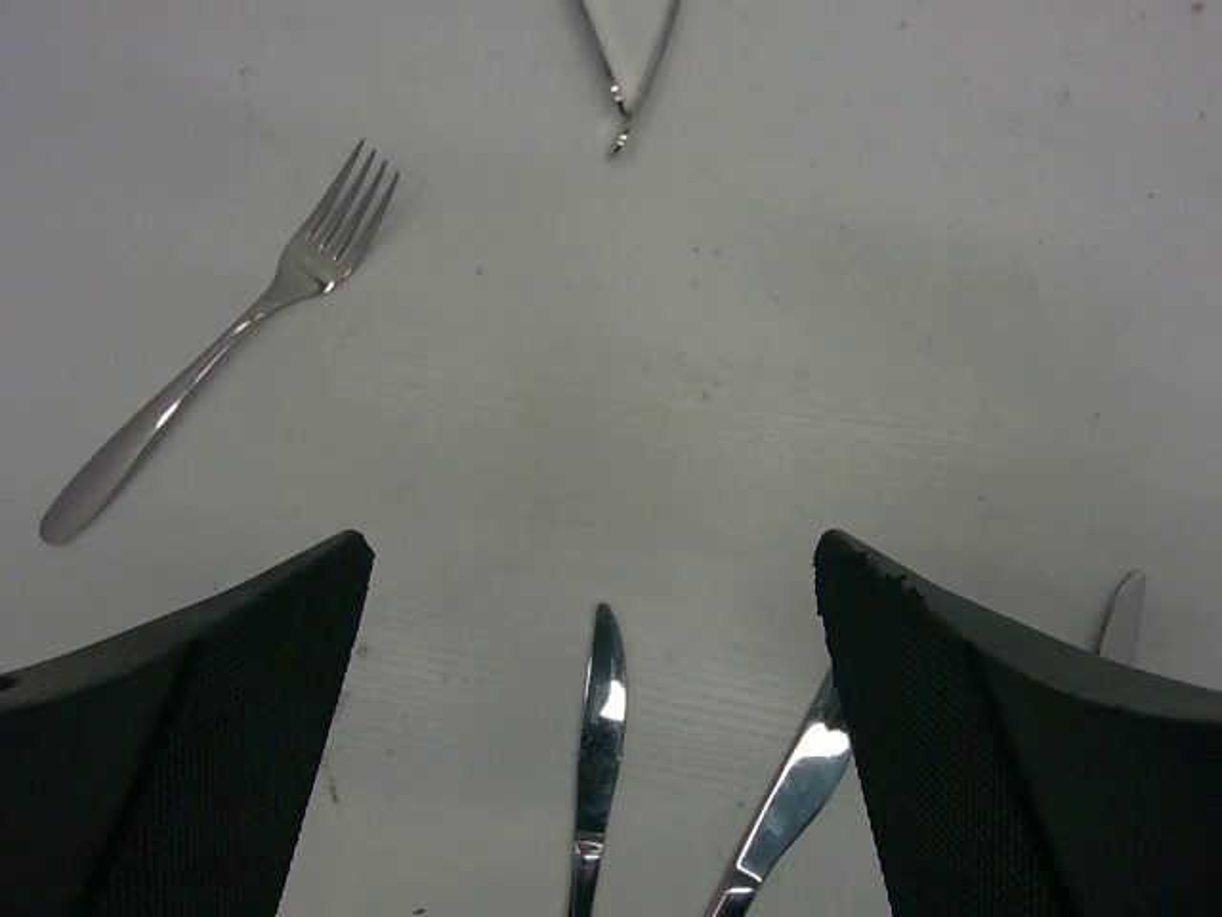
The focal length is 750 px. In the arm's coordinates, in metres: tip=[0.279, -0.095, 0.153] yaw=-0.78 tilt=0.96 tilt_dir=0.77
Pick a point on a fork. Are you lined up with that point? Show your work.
Fork: pixel (325, 249)
Going straight down, the gripper lands at: (584, 570)
Gap right in the picture: about -0.103 m
Gap up in the picture: about 0.124 m
Picture right, in the arm's axes = (cos(yaw), sin(yaw)) = (cos(-0.78), sin(-0.78)) = (0.711, -0.703)
Picture up, in the arm's axes = (-sin(yaw), cos(yaw)) = (0.703, 0.711)
Move = gap right * picture right + gap up * picture up = -0.103 * (0.711, -0.703) + 0.124 * (0.703, 0.711) = (0.014, 0.161) m
Goal = tip + move = (0.279, -0.095) + (0.014, 0.161) = (0.293, 0.066) m
Distance to move = sqrt(0.014^2 + 0.161^2) = 0.162 m
Lined up (within 0.02 m)? 0.162 >= 0.02, so no
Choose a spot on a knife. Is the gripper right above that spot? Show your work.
Knife: pixel (604, 715)
Going straight down, the gripper lands at: (584, 570)
Gap right in the picture: about 0.008 m
Gap up in the picture: about -0.055 m
Picture right, in the arm's axes = (cos(yaw), sin(yaw)) = (cos(-0.78), sin(-0.78)) = (0.711, -0.703)
Picture up, in the arm's axes = (-sin(yaw), cos(yaw)) = (0.703, 0.711)
Move = gap right * picture right + gap up * picture up = 0.008 * (0.711, -0.703) + (-0.055) * (0.703, 0.711) = (-0.033, -0.045) m
Goal = tip + move = (0.279, -0.095) + (-0.033, -0.045) = (0.246, -0.140) m
Distance to move = sqrt((-0.033)^2 + (-0.045)^2) = 0.056 m
Lined up (within 0.02 m)? 0.056 >= 0.02, so no
